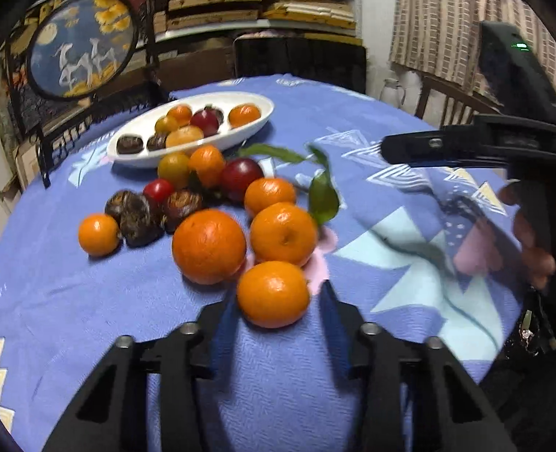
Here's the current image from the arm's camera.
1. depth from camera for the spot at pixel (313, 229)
Approximately 0.13 metres.
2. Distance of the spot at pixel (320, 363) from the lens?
I'd estimate 0.10 metres.
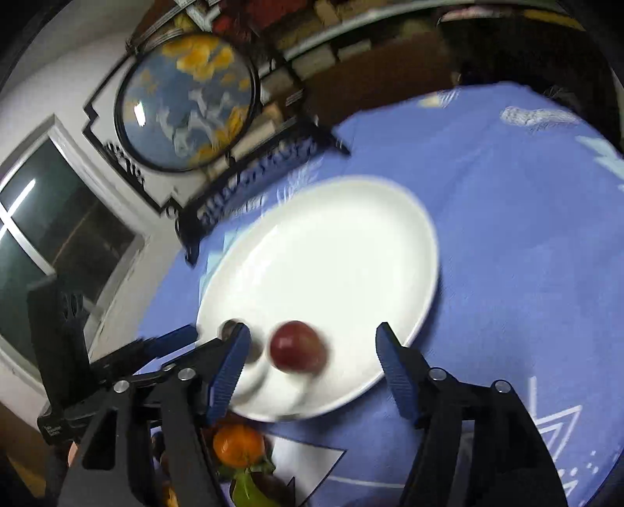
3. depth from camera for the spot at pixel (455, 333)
Approximately 0.14 metres.
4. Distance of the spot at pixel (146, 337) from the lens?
I'd estimate 0.38 metres.
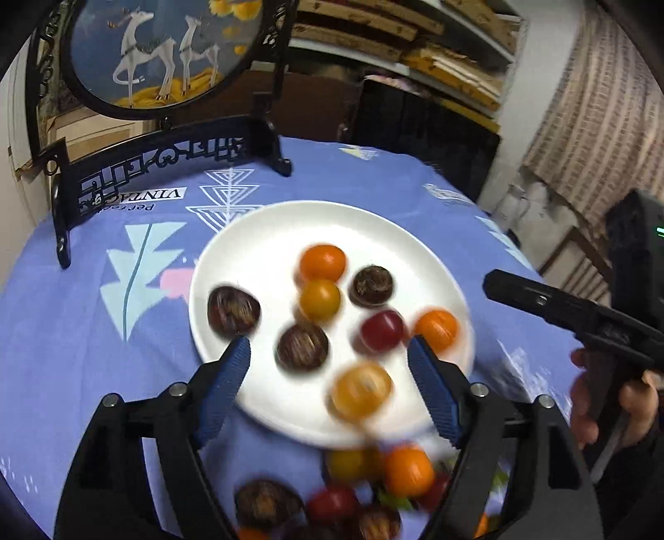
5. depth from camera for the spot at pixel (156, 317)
Approximately 0.19 metres.
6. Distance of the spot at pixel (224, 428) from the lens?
I'd estimate 0.14 metres.
